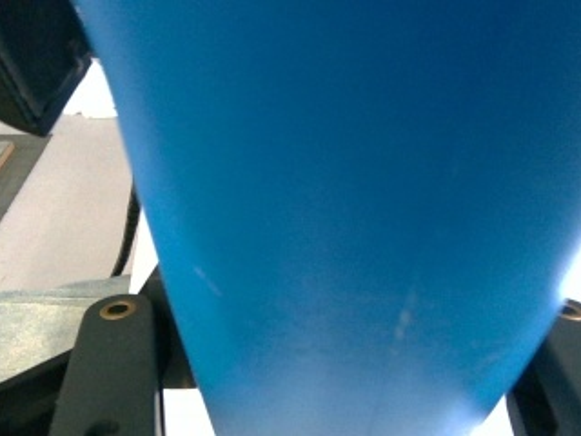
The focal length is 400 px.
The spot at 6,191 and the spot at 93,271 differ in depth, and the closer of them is the spot at 93,271.
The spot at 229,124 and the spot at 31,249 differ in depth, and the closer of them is the spot at 229,124.
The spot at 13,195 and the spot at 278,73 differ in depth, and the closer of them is the spot at 278,73.
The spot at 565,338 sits 70 millimeters from the camera.
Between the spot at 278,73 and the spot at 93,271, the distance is 1139 millimeters.
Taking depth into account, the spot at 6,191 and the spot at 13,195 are 30 millimeters apart.
